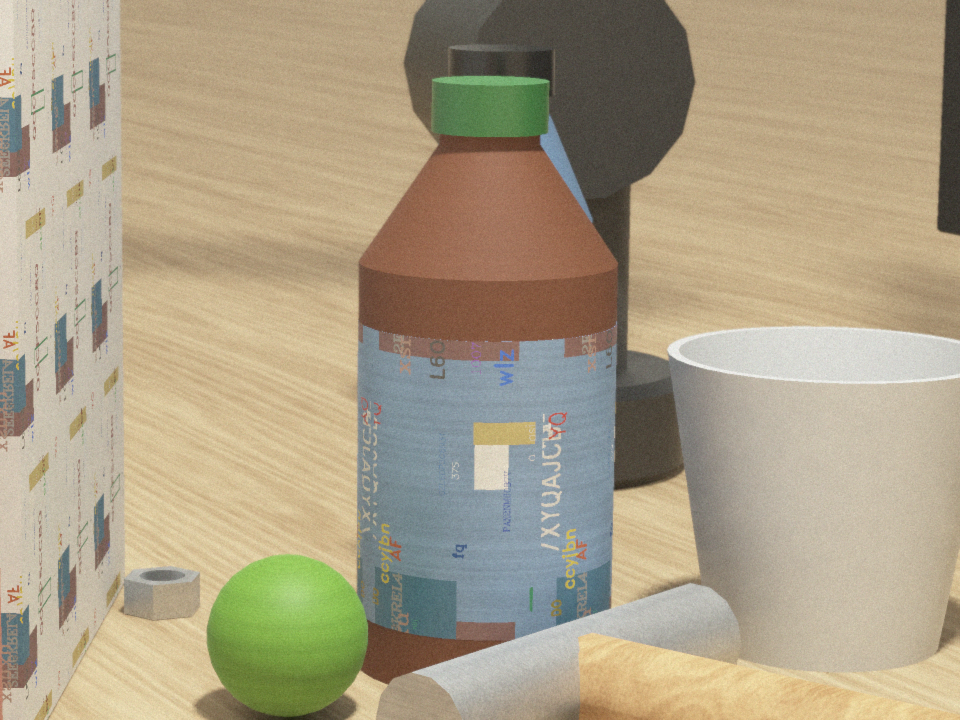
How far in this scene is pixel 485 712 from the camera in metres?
0.66

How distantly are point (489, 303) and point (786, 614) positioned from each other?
0.392ft

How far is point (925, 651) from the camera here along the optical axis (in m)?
0.78

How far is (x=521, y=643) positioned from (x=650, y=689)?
0.03 meters

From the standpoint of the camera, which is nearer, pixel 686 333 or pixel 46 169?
pixel 46 169

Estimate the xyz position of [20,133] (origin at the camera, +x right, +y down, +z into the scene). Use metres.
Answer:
(-0.104, -0.052, 0.662)

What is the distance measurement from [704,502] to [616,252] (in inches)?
8.97

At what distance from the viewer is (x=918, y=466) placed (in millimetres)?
749

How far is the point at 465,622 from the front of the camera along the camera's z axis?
2.407 feet

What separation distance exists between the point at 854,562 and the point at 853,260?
2.601 ft

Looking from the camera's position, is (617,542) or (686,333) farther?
(686,333)

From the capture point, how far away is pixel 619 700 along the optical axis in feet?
2.24

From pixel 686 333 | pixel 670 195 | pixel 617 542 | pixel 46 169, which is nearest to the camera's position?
pixel 46 169

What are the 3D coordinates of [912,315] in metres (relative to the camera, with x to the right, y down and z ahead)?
(0.201, -0.021, 1.353)

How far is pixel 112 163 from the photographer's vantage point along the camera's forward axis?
807 millimetres

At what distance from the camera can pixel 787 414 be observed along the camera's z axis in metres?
0.74

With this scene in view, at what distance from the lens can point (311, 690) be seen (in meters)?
0.70
